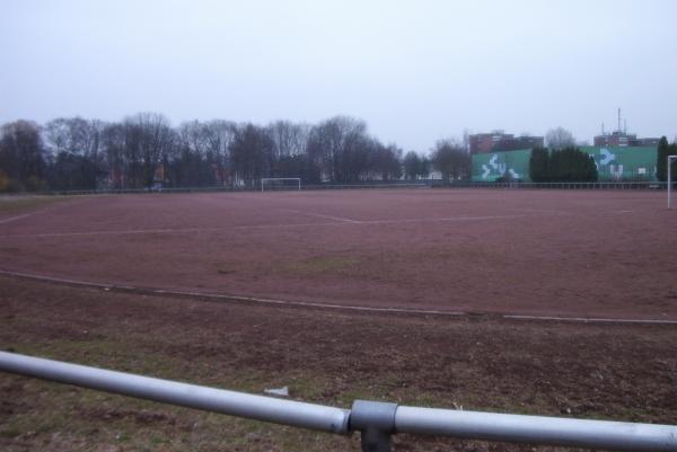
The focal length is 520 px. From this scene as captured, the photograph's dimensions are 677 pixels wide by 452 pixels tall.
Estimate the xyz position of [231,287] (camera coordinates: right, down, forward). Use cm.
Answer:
(-212, 123, 1027)

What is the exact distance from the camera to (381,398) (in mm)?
4898

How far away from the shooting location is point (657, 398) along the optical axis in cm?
486

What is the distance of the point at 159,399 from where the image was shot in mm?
1974

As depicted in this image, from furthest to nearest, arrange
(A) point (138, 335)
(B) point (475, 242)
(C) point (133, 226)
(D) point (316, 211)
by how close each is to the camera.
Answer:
1. (D) point (316, 211)
2. (C) point (133, 226)
3. (B) point (475, 242)
4. (A) point (138, 335)

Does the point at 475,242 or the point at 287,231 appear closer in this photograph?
the point at 475,242

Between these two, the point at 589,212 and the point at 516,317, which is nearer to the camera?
the point at 516,317

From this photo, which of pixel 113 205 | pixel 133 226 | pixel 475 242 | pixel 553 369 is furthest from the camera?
pixel 113 205

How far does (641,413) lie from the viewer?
456cm

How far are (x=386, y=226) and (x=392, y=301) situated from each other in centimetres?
1436

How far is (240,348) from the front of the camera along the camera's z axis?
20.9 ft

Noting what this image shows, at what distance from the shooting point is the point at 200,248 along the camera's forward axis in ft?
54.3

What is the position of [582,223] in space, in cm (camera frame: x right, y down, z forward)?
(1085, -10, 2297)

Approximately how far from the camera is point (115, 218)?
103ft

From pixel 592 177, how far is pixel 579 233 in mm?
66093

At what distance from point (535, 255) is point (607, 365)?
28.7ft

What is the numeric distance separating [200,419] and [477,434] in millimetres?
3189

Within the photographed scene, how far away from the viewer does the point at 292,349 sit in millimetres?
6324

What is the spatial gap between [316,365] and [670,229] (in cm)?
1915

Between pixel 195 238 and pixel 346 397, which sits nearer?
pixel 346 397

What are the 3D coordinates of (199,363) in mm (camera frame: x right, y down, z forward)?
(-1579, 1559, 5859)

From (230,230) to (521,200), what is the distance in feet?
107

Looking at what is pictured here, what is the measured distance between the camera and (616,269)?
11789 mm
